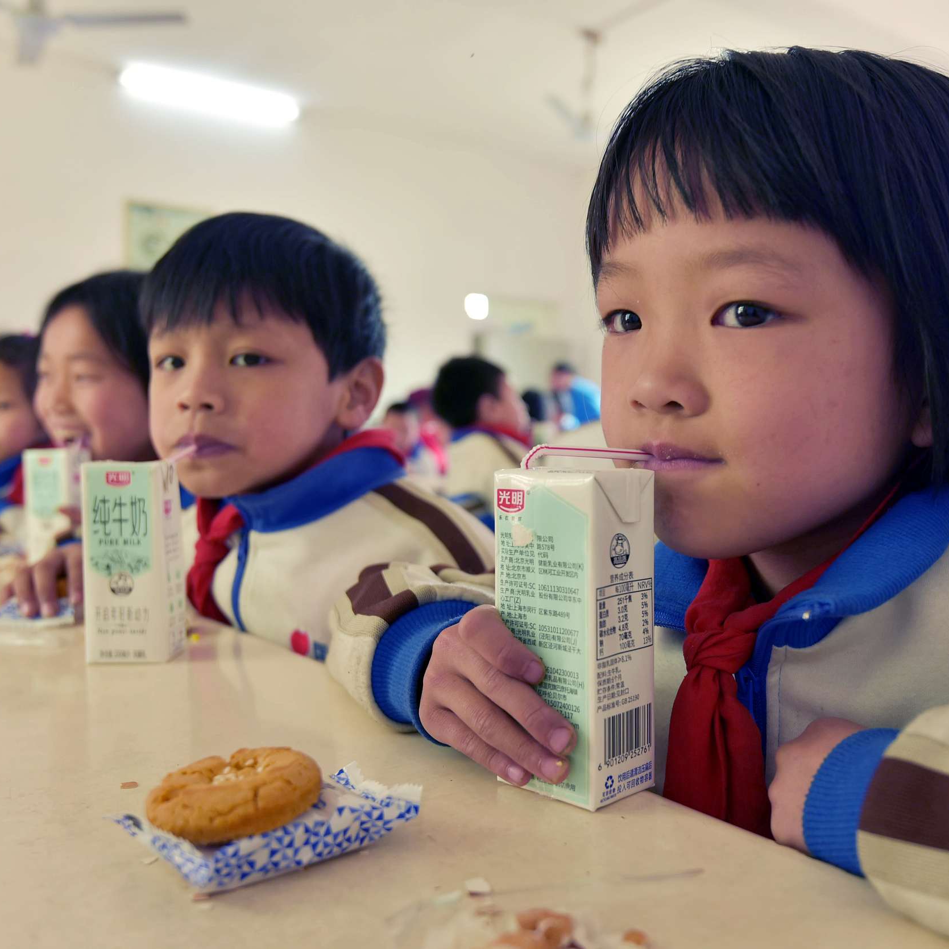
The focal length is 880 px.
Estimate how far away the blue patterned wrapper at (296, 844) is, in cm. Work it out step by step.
Endpoints: (149, 848), (421, 788)
True span ≈ 13.9 cm
Span in pixels = √((421 − 149)² + (848 − 788)²) = 279 px
Distance from the camera = focal length × true span / span in pixels = 880 × 13.9 / 279 = 43.8 cm
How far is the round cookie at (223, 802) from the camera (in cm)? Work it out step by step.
Endpoints: (145, 818), (321, 771)
True span ≈ 9.3 cm
Span in pixels = √((321 − 145)² + (818 − 771)²) = 182 px
Distance from the camera = focal length × true span / span in pixels = 880 × 9.3 / 182 = 45.0 cm
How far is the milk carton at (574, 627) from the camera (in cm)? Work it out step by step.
Endpoints: (578, 448), (576, 806)
True span ≈ 20.5 cm
Span in pixels = √((578 − 576)² + (806 − 448)²) = 358 px
Distance from the camera = focal length × true span / span in pixels = 880 × 20.5 / 358 = 50.4 cm
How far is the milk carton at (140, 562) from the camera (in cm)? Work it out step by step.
Endpoints: (131, 462), (135, 662)
True span ≈ 20.5 cm
Span in pixels = √((135 − 131)² + (662 − 462)²) = 200 px
Distance from the camera = focal length × true span / span in pixels = 880 × 20.5 / 200 = 90.2 cm
